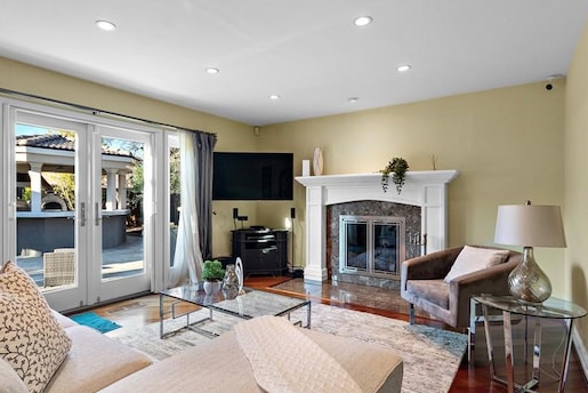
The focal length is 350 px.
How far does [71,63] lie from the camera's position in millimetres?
3118

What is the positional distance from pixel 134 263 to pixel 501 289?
3.81 meters

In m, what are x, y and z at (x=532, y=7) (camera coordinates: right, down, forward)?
(1.55, -1.23, 2.39)

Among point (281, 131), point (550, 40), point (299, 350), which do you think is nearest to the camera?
point (299, 350)

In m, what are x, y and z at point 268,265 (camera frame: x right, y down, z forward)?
(-0.39, 1.06, 5.30)

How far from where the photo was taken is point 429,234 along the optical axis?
4.31 meters

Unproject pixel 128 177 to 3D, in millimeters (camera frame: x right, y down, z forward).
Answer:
(-1981, -223, 4078)

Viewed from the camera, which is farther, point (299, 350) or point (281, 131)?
point (281, 131)

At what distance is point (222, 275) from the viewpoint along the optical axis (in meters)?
2.95

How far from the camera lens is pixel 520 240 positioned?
229cm

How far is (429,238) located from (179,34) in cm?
347

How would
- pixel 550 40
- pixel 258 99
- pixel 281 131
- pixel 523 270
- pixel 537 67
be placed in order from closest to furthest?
pixel 523 270
pixel 550 40
pixel 537 67
pixel 258 99
pixel 281 131

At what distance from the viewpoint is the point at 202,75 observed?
352 cm

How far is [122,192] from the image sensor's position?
13.2 feet

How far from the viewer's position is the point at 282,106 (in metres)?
4.73

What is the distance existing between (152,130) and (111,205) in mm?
1046

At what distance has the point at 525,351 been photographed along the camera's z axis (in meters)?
2.68

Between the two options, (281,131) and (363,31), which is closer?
(363,31)

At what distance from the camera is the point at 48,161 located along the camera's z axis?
3.38 meters

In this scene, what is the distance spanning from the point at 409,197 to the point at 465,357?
2.20 meters

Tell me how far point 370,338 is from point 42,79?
12.6 feet

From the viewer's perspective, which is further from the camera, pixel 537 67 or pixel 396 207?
pixel 396 207

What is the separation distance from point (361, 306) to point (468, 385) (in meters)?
1.64
